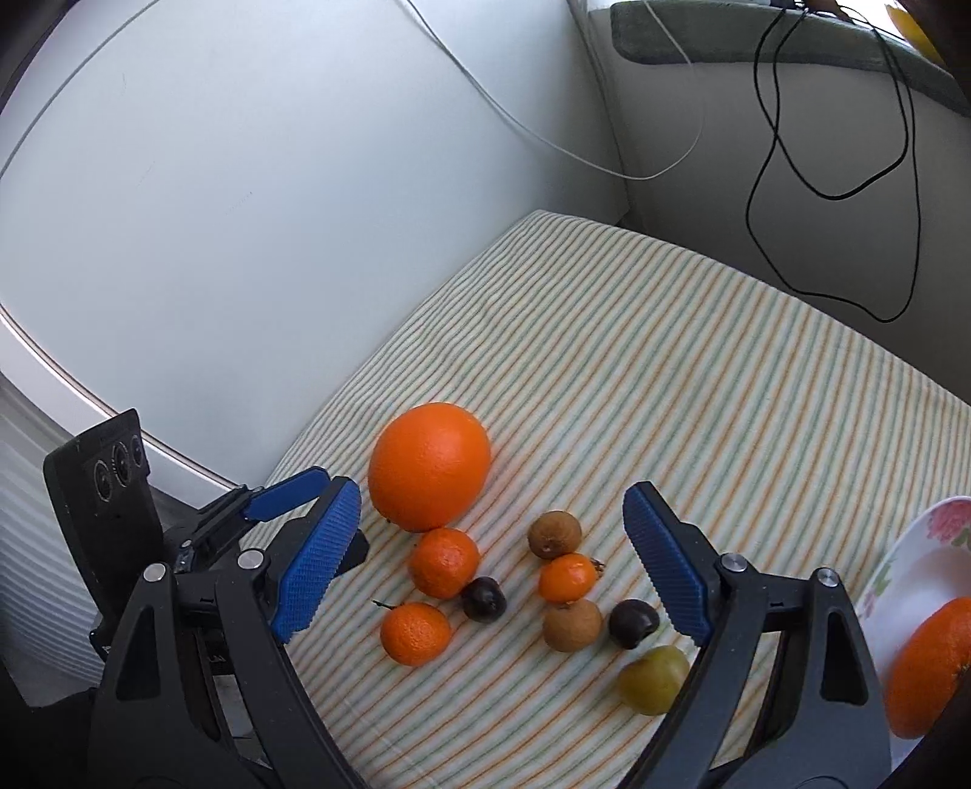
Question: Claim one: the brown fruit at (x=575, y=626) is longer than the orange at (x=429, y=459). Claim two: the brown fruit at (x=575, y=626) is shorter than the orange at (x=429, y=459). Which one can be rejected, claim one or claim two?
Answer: claim one

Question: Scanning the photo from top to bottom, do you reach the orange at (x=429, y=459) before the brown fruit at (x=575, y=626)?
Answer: yes

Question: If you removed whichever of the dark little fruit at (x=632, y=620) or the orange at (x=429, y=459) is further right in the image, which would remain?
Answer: the orange

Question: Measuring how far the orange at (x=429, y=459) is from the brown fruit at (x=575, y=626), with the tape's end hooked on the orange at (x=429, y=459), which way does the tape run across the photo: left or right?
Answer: right

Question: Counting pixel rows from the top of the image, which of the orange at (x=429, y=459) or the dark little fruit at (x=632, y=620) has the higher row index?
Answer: the dark little fruit

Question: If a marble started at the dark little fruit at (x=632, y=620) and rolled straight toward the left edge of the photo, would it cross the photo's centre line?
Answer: yes

